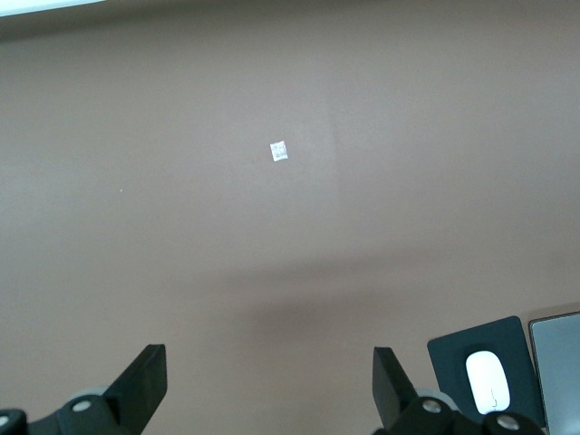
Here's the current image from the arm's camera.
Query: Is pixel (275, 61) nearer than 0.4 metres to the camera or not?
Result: No.
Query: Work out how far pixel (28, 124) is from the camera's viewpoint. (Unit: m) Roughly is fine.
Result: 0.60
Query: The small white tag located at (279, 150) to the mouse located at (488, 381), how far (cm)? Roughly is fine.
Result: 52
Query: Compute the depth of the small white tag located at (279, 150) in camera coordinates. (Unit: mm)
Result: 585
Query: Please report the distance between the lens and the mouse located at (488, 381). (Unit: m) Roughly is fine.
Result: 0.59
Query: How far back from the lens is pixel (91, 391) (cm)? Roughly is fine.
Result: 63
